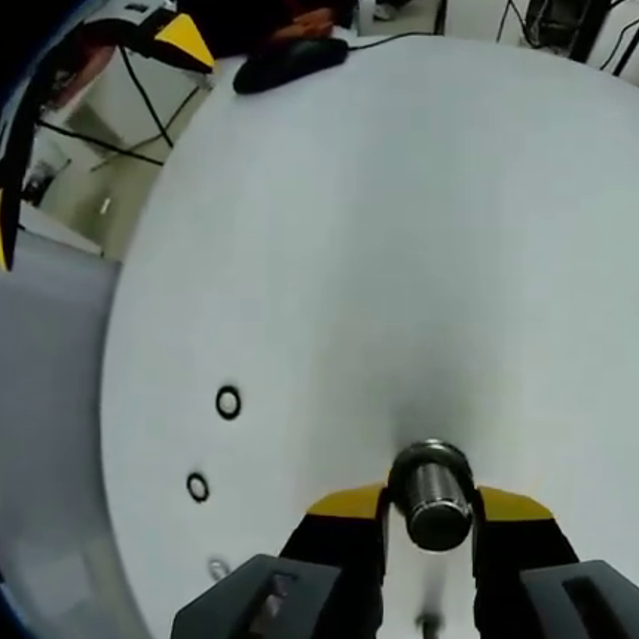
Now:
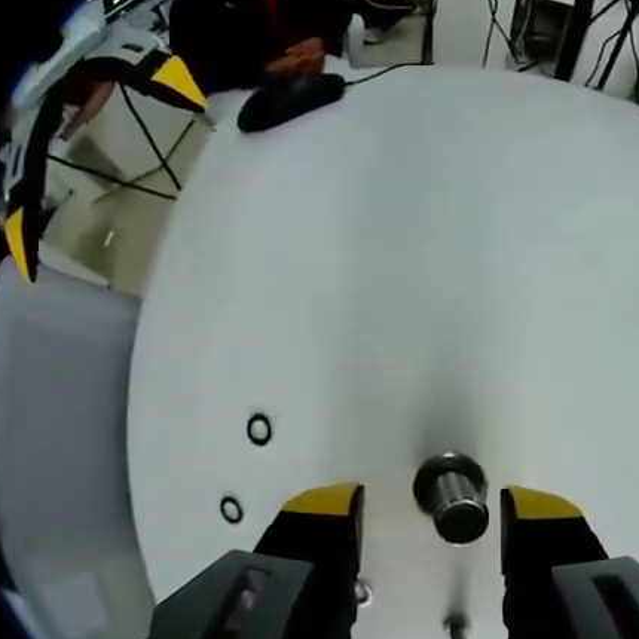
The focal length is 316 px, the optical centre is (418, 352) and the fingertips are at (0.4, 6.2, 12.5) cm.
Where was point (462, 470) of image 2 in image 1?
[446, 461]
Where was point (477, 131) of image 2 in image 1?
[484, 103]
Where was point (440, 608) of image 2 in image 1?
[413, 605]
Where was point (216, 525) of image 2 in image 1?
[183, 503]
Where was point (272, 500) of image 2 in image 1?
[240, 480]
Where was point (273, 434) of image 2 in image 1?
[242, 408]
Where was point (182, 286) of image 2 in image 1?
[162, 251]
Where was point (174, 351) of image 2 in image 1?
[150, 318]
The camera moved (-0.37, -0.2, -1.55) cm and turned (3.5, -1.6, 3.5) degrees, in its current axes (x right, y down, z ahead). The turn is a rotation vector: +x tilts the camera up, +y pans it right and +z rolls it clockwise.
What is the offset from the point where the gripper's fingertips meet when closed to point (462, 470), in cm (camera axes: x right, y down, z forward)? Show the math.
In image 1: (446, 461)
Lens distortion: too large to triangulate
Depth by eye ≈ 14.5 cm
Right of the camera ≈ 2.2 cm
Down from the camera ≈ 5.7 cm
From the fingertips = (right, down, depth) - fingertips = (2.2, 5.7, 14.5) - (0.4, 6.2, 12.5) = (1.8, -0.5, 2.0) cm
Between the fingers? no
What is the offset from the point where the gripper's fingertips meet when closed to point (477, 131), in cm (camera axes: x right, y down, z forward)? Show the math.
In image 1: (484, 103)
Lens distortion: too large to triangulate
Depth by eye ≈ 20.7 cm
Right of the camera ≈ 4.8 cm
Down from the camera ≈ -17.9 cm
From the fingertips = (right, down, depth) - fingertips = (4.8, -17.9, 20.7) - (0.4, 6.2, 12.5) = (4.4, -24.1, 8.2) cm
Between the fingers? no
